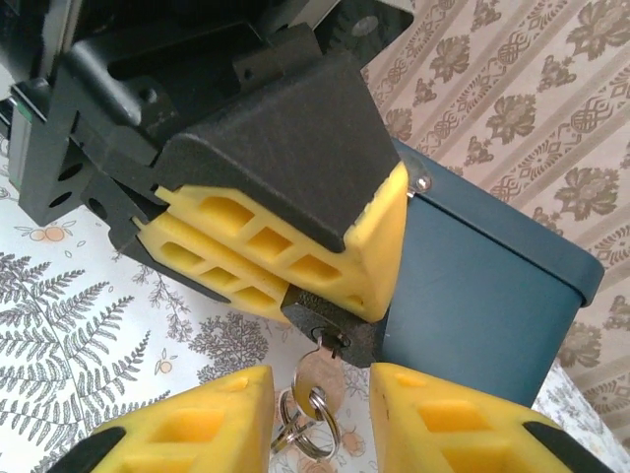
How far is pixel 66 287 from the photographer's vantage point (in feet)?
0.831

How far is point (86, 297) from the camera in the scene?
256 millimetres

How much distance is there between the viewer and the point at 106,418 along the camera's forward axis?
0.718 ft

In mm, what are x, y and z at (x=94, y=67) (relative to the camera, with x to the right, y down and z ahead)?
(-36, -27, 60)

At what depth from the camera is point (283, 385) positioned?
0.940ft

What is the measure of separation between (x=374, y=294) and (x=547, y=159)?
515 mm

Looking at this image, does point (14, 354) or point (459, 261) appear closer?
point (459, 261)

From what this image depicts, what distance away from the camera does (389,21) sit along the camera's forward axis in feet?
0.460

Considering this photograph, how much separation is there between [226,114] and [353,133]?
3.3 centimetres

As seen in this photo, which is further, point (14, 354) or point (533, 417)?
point (14, 354)

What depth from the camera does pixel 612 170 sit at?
451 millimetres

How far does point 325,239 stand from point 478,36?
60.9 cm

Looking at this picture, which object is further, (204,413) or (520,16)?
(520,16)

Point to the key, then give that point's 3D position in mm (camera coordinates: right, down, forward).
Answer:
[316, 375], at (0, 34, 95)

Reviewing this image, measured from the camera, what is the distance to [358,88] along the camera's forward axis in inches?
3.84

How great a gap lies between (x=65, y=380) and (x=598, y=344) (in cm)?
56.1

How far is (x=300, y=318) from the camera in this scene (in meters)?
0.099

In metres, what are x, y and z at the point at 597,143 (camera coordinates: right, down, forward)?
(0.338, -0.112, 0.460)

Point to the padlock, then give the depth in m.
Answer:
[330,317], 0.097 m
